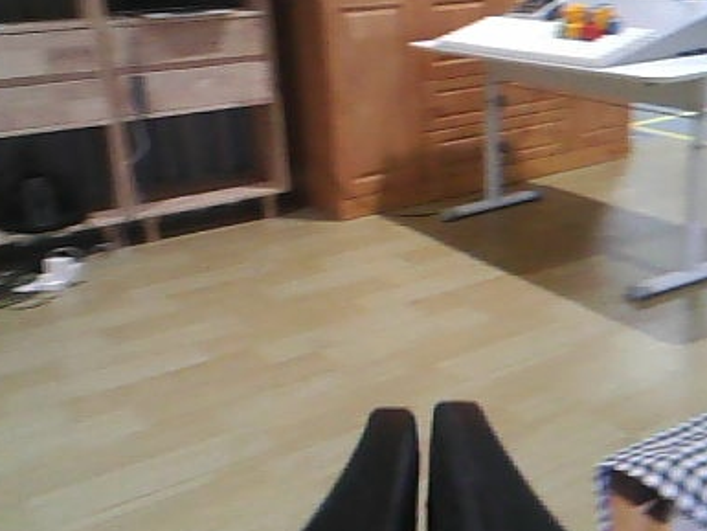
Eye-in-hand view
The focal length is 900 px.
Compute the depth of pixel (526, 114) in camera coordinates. 3.73 m.
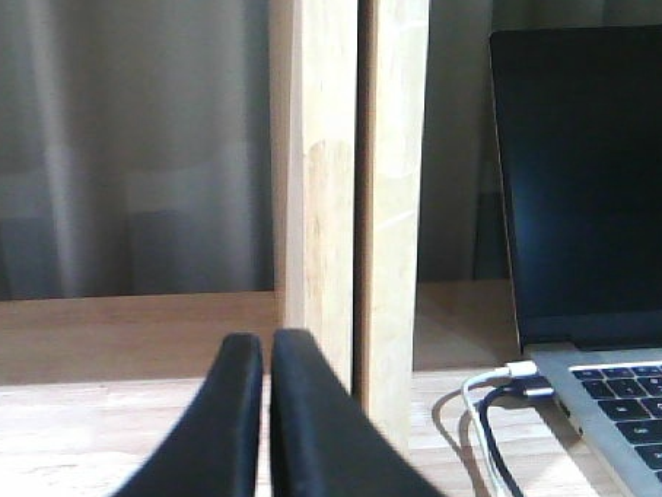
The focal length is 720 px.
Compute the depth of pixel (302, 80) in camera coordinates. 0.23 m.
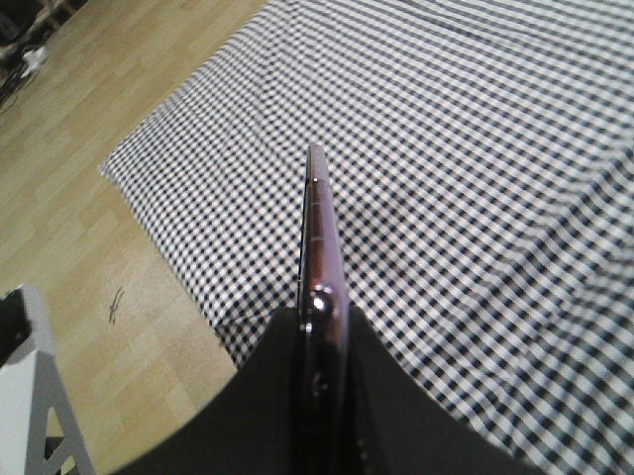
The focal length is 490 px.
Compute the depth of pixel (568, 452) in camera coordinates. 0.44 m.
